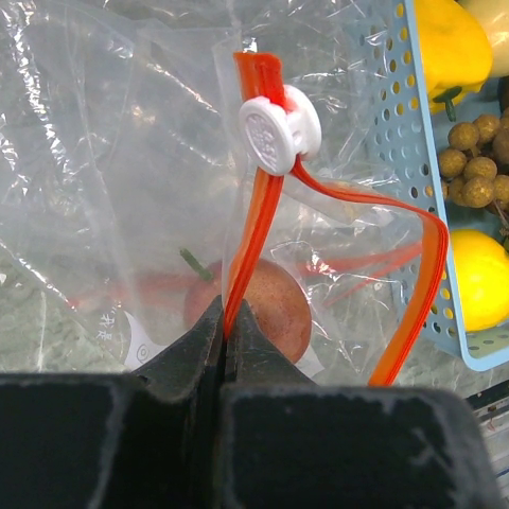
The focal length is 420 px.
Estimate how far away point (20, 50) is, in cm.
26.1
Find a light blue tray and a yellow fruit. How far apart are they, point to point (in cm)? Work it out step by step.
Light blue tray: at (406, 137), depth: about 28.5 cm
Yellow fruit: at (491, 281), depth: about 29.4 cm
Difference across the image: about 11.9 cm
Depth difference = 29.4 - 28.5 = 0.9 cm
Total distance = sqrt(difference across the image^2 + depth difference^2) = sqrt(11.9^2 + 0.9^2) = 11.9 cm
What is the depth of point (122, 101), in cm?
28.3
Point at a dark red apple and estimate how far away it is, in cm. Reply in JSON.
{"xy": [277, 301], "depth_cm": 18.5}
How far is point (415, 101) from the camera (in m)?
0.27
